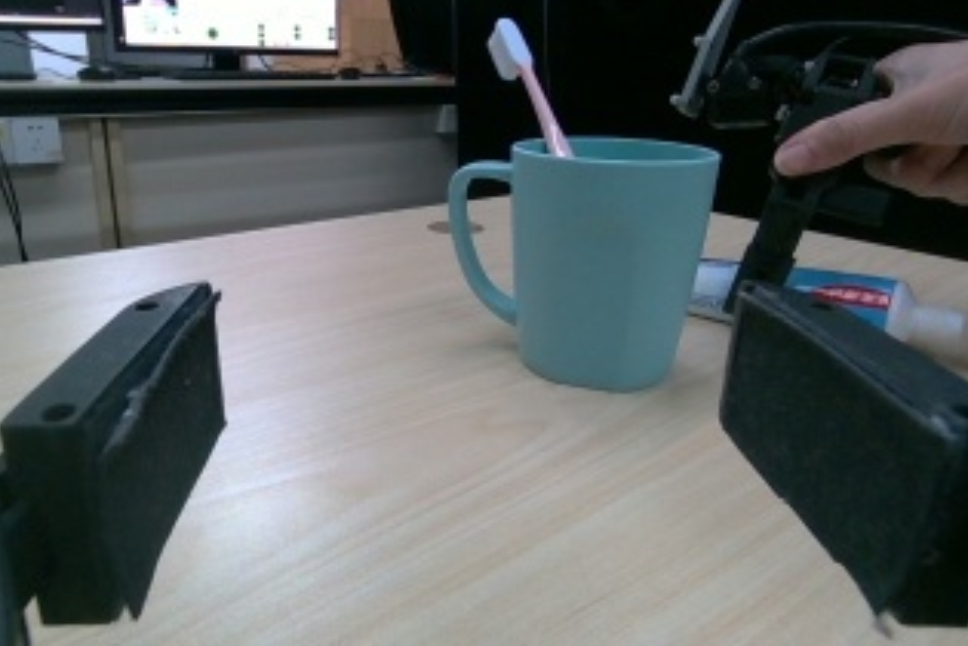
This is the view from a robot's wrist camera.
Before I do anything, I need to know how wide the mug @ (609,207) is.
1. 106 mm
2. 60 mm
1.
Does the mug @ (609,207) or the toothbrush @ (508,44) sit farther from the camera?
1. the toothbrush
2. the mug
1.
what is distance of the tube @ (929,327) to the camera
1. 140 mm
2. 306 mm
3. 64 mm
4. 29 mm
2.
